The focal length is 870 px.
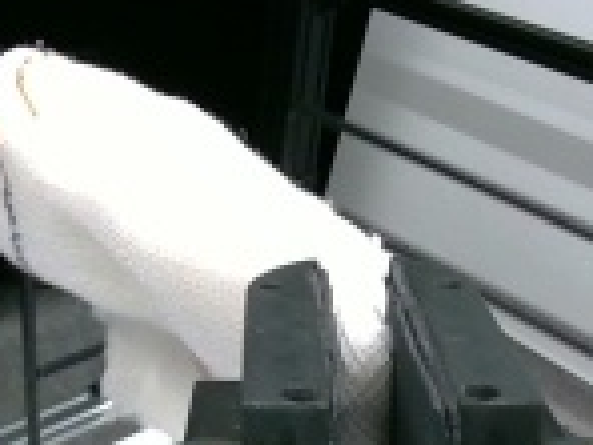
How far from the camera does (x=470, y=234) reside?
5.380ft

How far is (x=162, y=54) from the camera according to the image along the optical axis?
58.35 inches

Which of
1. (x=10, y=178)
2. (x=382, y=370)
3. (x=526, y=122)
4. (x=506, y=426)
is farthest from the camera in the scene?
(x=526, y=122)

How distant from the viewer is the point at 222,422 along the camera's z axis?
85mm

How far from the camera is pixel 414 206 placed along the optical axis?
1.72 m

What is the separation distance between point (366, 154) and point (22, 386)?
80.1 centimetres

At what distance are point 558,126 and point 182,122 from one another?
4.556 ft

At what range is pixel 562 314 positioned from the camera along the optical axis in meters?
1.54

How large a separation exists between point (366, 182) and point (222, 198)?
167.5 centimetres

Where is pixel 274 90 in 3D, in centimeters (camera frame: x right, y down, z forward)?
(-3.7, -21.5, 144.9)

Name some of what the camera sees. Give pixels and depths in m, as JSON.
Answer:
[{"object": "cloth", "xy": [174, 226], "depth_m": 0.127}]

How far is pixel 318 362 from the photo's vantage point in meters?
0.08

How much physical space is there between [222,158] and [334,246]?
3.0 cm

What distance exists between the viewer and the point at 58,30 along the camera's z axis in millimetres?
1339

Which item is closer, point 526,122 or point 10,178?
point 10,178

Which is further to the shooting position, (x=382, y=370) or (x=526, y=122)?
(x=526, y=122)

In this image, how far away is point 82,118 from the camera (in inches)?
6.23

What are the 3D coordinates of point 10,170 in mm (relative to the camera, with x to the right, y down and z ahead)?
(-54, -10, 164)
